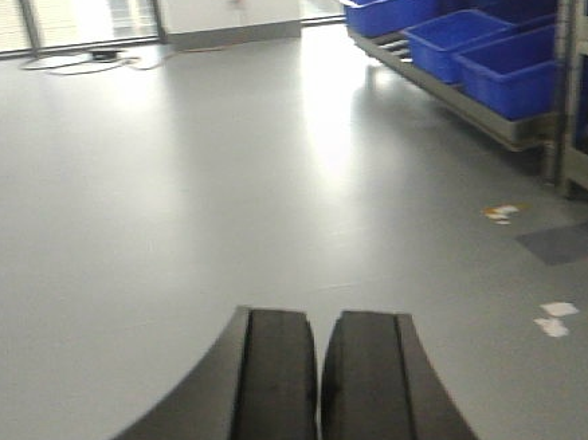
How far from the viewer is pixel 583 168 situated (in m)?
2.080

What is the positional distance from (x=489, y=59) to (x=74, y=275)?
1.520 meters

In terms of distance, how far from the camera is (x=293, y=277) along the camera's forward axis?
1.857 meters

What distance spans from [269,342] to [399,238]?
1.905 m

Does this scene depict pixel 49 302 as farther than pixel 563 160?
No

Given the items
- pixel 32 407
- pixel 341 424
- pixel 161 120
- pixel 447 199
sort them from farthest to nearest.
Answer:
pixel 161 120
pixel 447 199
pixel 32 407
pixel 341 424

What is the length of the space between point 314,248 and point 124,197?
73.6cm

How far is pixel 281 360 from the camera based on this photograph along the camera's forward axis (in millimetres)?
108

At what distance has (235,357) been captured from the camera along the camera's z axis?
0.107m

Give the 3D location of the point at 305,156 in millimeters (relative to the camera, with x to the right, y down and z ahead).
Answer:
(45, -253, 2605)

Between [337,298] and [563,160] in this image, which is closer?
[337,298]

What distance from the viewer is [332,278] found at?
182.6 cm

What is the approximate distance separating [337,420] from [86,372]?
5.108ft

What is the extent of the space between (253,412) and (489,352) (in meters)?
1.549

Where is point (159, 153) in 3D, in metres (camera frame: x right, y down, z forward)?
(-0.558, -0.276, 2.739)

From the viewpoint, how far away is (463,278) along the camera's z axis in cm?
177.4

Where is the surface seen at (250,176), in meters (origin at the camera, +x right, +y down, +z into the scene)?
(-0.166, -0.167, 2.508)

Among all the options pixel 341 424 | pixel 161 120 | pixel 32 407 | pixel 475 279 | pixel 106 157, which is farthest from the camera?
pixel 161 120

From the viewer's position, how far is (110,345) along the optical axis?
163.2 cm

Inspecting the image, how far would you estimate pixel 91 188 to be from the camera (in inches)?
93.12

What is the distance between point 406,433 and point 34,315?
1.781 meters

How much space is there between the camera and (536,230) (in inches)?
76.62
